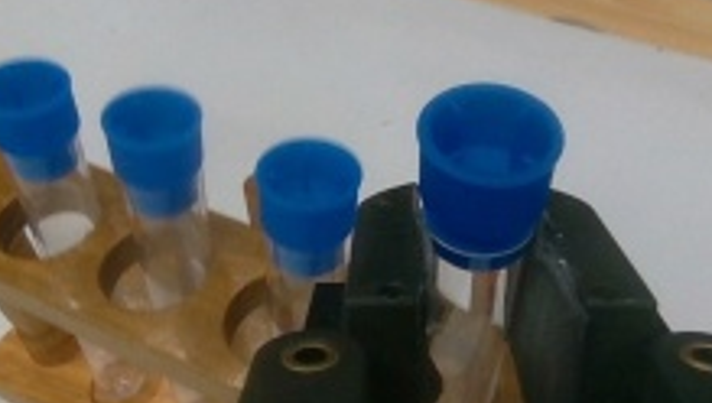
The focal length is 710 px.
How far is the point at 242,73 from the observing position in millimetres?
334

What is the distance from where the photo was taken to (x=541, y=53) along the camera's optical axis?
1.103 ft

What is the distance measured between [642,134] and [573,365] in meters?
0.245

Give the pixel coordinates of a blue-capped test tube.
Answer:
(486, 212)

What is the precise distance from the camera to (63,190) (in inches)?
5.57

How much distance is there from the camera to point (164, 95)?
0.125 m

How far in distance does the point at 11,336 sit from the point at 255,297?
11.5 cm

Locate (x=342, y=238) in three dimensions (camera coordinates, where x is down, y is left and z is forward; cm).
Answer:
(0.6, 0.2, 11.0)

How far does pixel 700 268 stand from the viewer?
243mm

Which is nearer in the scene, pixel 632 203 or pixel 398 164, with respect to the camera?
pixel 632 203

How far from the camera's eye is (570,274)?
7.7 centimetres

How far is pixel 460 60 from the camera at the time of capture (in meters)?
0.334

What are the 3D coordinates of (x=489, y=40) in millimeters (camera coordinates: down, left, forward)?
(-79, -66, 345)

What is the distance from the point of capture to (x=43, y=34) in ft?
1.190

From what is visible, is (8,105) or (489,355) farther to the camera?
(8,105)

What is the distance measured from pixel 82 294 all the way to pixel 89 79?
220 mm

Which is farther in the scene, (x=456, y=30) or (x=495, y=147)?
(x=456, y=30)

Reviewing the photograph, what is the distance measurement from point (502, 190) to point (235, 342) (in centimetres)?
8.3
